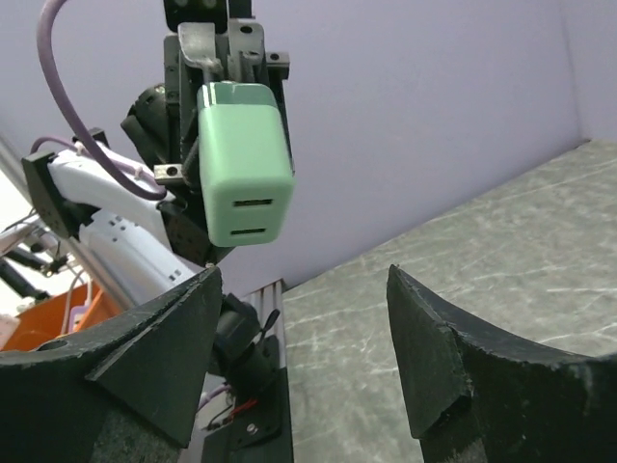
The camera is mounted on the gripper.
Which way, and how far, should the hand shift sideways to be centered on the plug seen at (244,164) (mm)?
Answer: Left: 17 mm
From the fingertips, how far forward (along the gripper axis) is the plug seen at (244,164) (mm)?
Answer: 9 mm
